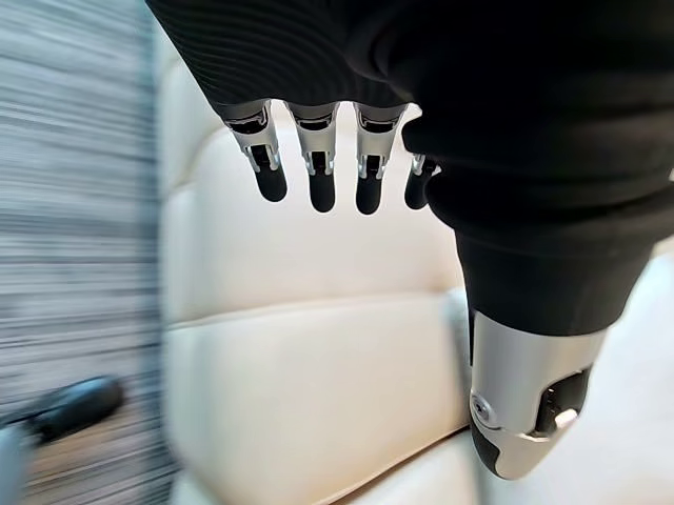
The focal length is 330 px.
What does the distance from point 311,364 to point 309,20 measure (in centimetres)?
29.8

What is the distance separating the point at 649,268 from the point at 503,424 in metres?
0.624

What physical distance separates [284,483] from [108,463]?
38.9 centimetres

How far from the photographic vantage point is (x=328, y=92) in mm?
87

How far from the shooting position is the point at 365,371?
0.360m

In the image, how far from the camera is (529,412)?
0.060 m

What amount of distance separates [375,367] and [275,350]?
0.119m

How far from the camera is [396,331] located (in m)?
0.396

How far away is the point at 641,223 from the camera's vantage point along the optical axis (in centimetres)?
4.6

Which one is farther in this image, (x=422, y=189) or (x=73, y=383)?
(x=73, y=383)

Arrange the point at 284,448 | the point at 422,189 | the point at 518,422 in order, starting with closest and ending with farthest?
the point at 518,422 → the point at 422,189 → the point at 284,448

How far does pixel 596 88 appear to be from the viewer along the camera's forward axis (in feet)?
0.132

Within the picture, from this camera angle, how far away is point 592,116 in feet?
0.136

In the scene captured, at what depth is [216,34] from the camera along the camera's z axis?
0.069 m

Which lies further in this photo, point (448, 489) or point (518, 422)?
point (448, 489)

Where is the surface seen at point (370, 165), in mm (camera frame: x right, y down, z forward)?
(13, -52, 163)

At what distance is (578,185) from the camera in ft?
0.149

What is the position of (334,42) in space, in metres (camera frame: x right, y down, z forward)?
(-0.002, -0.048, 0.069)

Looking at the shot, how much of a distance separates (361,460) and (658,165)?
14.59 inches

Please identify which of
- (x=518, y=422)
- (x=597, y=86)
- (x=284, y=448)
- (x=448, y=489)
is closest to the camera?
(x=597, y=86)

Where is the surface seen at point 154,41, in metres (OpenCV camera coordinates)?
(-0.403, -0.486, 0.693)

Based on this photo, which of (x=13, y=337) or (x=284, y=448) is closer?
(x=284, y=448)

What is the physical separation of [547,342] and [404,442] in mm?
383
